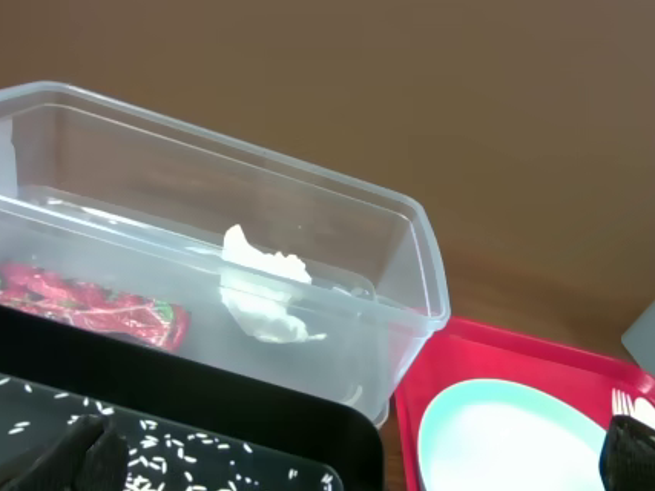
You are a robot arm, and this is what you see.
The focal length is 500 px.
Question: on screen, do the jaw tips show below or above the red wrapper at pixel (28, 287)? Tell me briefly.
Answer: The jaw tips appear below the red wrapper at pixel (28, 287) in the image.

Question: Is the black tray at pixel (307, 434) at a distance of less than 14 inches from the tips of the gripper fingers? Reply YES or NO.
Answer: YES

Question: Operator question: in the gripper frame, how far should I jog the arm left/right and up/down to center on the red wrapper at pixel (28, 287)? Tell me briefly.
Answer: Move 8.3 inches to the left and 3.0 inches down.

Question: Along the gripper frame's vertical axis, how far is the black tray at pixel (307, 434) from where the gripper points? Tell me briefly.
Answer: Go 5.6 inches down.

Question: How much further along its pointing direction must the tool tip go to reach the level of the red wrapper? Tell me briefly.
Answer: Still 7.8 inches.

